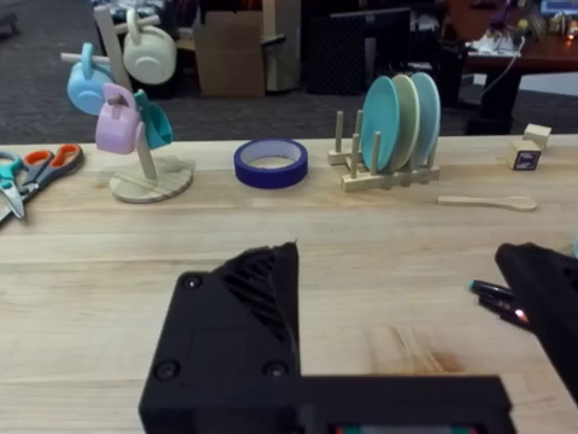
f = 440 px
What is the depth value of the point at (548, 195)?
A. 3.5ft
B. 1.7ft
B. 1.7ft
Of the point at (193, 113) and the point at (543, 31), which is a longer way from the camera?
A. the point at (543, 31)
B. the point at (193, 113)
B. the point at (193, 113)
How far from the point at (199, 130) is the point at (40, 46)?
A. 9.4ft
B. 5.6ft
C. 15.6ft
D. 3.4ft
A. 9.4ft
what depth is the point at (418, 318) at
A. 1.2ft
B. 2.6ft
A. 1.2ft
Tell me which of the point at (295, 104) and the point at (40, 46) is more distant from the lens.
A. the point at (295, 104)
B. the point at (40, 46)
B. the point at (40, 46)
